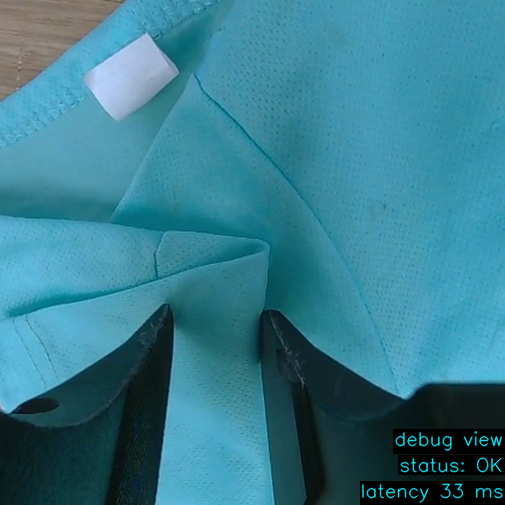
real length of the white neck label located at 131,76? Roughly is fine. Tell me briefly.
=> 1 inch, roughly.
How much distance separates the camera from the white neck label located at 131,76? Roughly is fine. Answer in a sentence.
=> It's roughly 5 inches from the lens.
